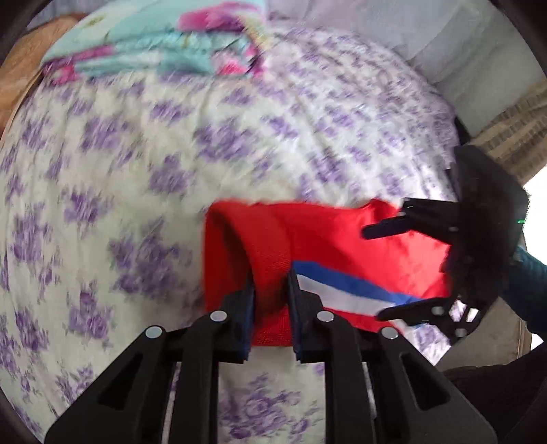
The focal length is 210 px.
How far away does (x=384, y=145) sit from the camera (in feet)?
1.28

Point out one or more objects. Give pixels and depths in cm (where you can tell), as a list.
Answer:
- red pants (325, 239)
- bed (137, 154): 17.9 cm

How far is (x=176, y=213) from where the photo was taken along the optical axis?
178 millimetres

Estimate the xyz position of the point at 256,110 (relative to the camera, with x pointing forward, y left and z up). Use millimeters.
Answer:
(257, 20, 156)

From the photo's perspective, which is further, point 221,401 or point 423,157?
point 423,157

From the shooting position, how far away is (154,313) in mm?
140

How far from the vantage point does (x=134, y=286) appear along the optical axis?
14.2cm

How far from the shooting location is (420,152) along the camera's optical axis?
48.5cm

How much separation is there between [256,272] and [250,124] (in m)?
0.20

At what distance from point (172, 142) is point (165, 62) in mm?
175

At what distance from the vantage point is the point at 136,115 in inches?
7.50

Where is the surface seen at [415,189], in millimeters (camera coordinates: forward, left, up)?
(375, -317, 78)

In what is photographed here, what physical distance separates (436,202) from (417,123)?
2.096 ft

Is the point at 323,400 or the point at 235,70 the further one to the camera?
the point at 235,70

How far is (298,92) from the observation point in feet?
1.10

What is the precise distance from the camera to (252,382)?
14.1cm

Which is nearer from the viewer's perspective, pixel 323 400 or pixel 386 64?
pixel 323 400

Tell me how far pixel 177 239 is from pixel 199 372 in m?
0.14
